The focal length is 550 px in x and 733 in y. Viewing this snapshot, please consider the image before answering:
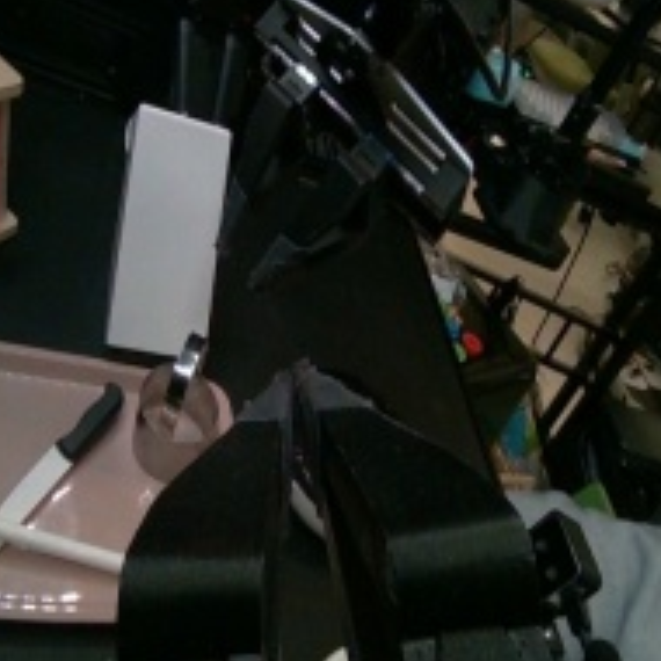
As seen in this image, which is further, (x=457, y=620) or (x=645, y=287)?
(x=645, y=287)

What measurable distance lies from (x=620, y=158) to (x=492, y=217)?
0.455 metres

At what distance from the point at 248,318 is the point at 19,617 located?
0.270m

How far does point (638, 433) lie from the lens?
33.21 inches

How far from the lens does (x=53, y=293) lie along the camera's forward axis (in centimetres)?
41.9

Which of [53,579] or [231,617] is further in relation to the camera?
[53,579]

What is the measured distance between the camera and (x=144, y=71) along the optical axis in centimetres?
63.4

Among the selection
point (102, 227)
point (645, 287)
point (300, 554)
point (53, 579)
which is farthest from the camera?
point (645, 287)

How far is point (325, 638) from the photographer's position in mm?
359

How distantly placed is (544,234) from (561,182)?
60mm

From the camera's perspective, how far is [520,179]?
2.562 ft

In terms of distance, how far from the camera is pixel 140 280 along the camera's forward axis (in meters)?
0.402

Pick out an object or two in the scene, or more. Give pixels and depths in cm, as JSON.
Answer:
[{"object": "white box", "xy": [161, 224], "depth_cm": 40.1}]

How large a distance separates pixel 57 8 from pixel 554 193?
660 mm

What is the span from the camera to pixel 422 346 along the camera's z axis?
59.1 cm

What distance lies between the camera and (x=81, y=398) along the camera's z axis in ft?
1.240

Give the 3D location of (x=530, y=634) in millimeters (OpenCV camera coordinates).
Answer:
(26, 30, 74)

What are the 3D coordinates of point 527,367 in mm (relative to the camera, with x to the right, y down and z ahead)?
(344, 48, 992)
